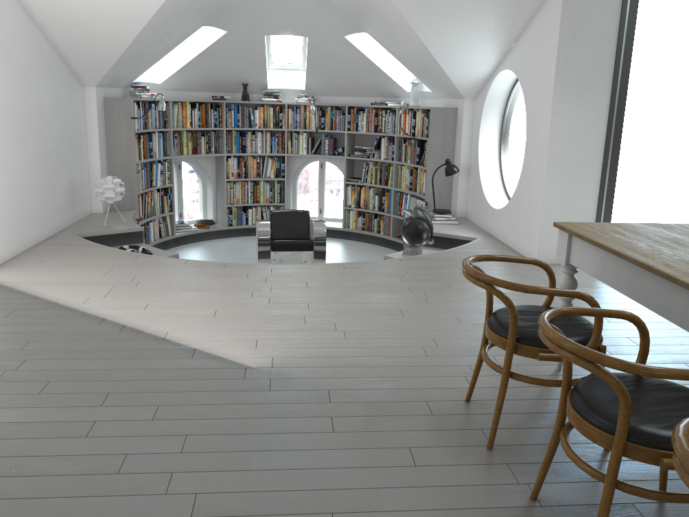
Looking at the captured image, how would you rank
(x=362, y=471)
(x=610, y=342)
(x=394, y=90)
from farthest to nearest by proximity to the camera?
(x=394, y=90) > (x=610, y=342) > (x=362, y=471)

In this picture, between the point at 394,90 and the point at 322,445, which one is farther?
the point at 394,90

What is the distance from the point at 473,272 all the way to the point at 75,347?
228cm

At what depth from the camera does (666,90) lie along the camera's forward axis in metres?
18.6

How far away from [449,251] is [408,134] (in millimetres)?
2735

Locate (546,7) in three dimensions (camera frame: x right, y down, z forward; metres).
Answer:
(1.78, -2.21, 5.28)

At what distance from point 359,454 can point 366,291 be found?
2181 millimetres

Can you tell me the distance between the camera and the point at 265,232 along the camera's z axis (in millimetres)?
7199

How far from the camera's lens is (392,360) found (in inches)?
133

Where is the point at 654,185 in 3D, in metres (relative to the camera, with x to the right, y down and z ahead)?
(4.60, -1.09, 8.99)

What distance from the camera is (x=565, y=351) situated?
1.76 meters

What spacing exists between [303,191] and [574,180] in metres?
28.0

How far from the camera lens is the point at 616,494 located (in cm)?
226

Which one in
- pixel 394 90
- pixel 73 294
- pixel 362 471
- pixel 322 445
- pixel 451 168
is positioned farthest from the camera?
pixel 394 90

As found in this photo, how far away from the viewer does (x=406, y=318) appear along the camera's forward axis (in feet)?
13.2

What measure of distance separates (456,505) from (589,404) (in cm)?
62

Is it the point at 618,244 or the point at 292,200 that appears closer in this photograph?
the point at 618,244

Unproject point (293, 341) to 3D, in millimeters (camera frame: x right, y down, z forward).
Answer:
(-300, 486, 3586)

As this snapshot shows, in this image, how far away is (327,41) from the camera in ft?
26.5

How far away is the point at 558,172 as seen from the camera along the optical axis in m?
5.34

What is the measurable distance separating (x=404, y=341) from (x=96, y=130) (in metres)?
5.12

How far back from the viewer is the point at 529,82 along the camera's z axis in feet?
18.6

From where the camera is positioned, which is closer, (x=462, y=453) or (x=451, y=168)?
(x=462, y=453)
